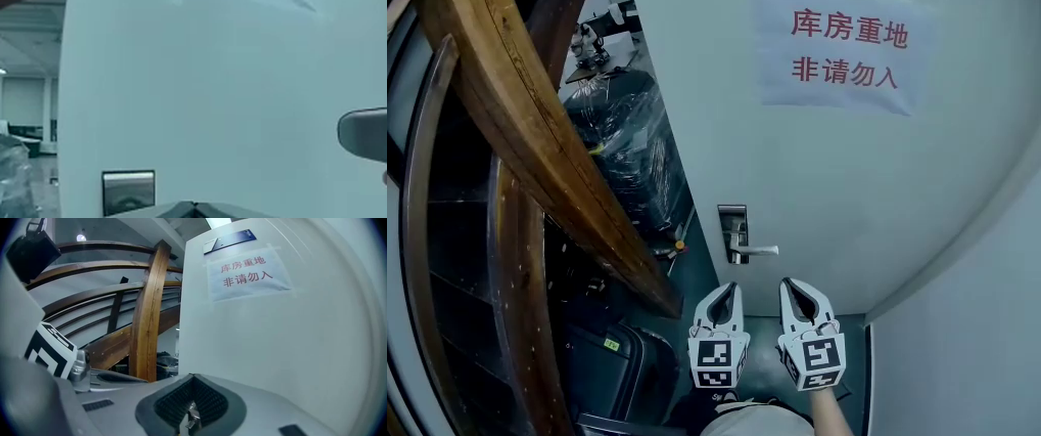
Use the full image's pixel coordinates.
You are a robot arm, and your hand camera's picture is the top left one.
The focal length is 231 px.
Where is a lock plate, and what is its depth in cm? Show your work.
Pixel: (128, 189)
Endpoints: (101, 193), (154, 193)
Size in pixels = 154 - 101 = 53 px
Physical size ≈ 6.9 cm
Depth = focal length * physical size / size in pixels = 231 * 6.9 / 53 = 30.1 cm
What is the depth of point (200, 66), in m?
0.336
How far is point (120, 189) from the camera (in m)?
0.283
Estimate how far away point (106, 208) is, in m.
0.274
